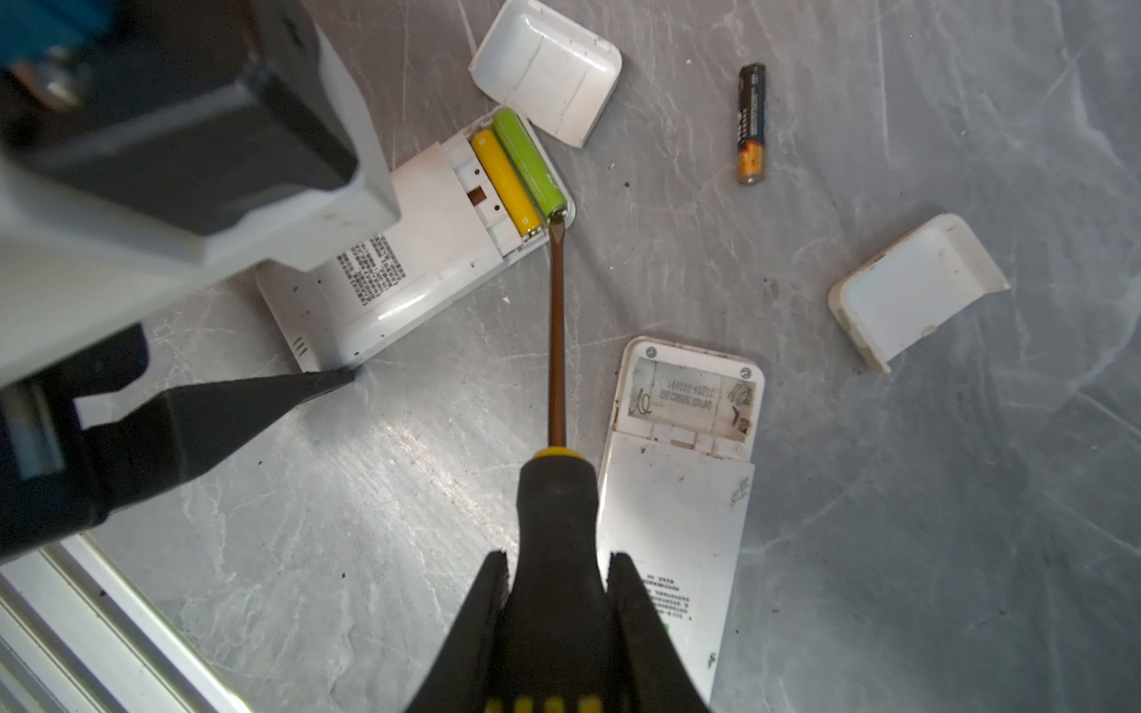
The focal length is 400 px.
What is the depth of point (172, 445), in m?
0.098
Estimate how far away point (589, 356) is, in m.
0.171
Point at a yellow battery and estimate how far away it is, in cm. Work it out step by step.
Pixel: (489, 152)
Opposite edges: (478, 132), (534, 232)
Size in the image = sqrt((534 - 478)**2 + (232 - 132)**2) = 115 px
True size ~ 4.4 cm
Distance from the camera = focal length * true size / size in the image = 400 * 4.4 / 115 = 15.3 cm
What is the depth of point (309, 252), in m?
0.080
